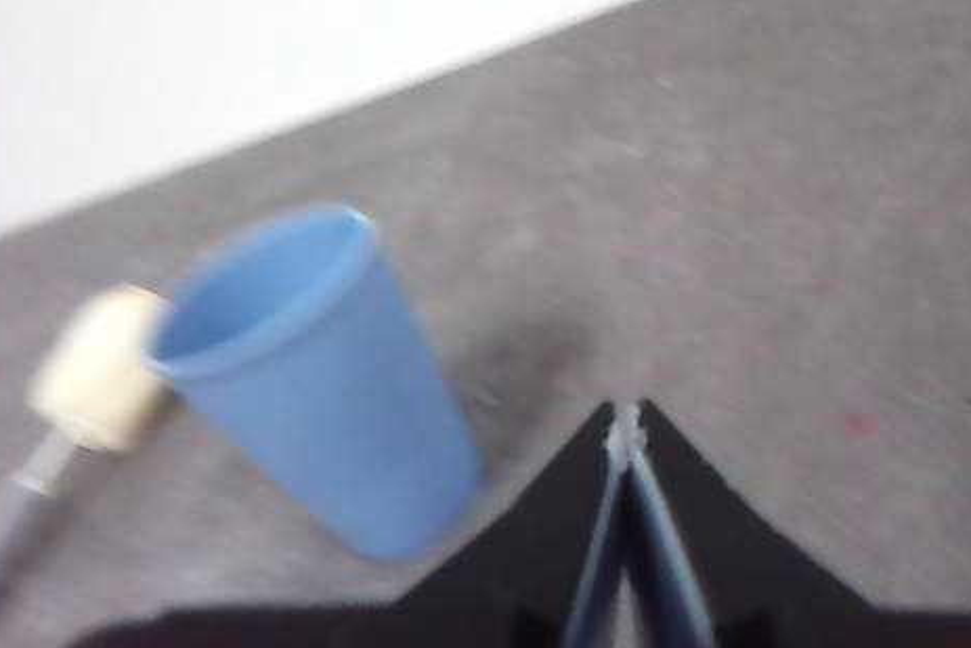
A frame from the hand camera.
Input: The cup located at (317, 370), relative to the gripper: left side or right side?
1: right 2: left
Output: 2
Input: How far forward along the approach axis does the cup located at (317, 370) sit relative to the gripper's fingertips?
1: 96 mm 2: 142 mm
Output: 2
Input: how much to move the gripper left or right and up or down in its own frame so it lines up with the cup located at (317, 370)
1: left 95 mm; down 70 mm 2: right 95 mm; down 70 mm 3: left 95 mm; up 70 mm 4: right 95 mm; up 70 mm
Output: 1
